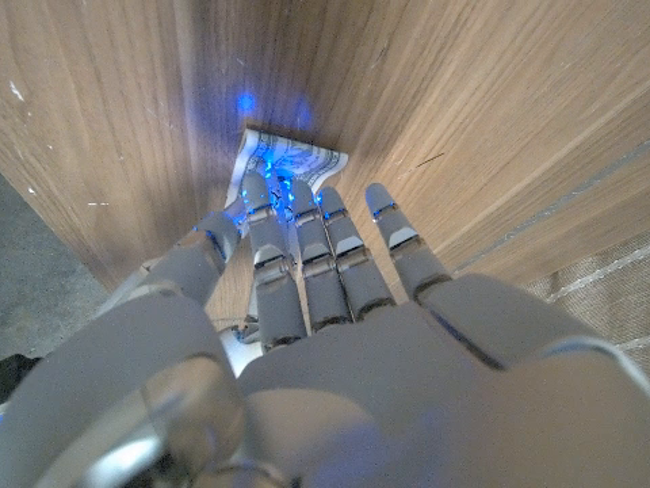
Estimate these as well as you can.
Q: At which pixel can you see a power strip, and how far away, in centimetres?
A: No power strip visible.
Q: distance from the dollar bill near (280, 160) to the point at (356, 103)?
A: 5.5 centimeters.
